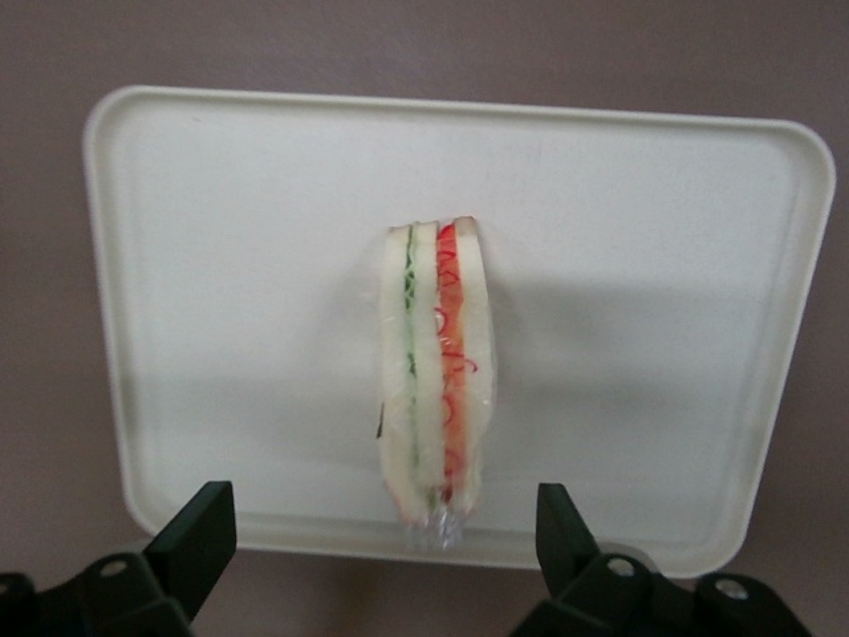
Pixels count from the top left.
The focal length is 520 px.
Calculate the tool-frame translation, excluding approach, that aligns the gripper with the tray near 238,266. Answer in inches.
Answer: It's 3.6 in to the left and 2.5 in up.
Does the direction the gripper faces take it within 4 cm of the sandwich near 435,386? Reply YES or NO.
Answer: YES.
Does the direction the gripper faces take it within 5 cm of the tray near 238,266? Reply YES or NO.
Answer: NO.
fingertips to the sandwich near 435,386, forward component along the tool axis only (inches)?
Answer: I'd say 2.2 in.
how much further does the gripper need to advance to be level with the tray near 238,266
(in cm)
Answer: 13.3 cm along the approach axis.
